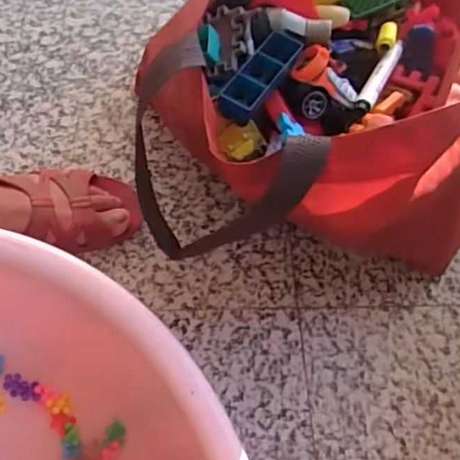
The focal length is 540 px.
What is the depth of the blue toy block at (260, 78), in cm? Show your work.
Edges: (294, 36), (225, 117)
Actual size ≈ 7.4 cm
Size in pixels = √((294 − 225)² + (117 − 36)²) = 106 px
Distance from the camera = focal length × actual size ÷ size in pixels = 540 × 7.4 ÷ 106 = 37.7 cm
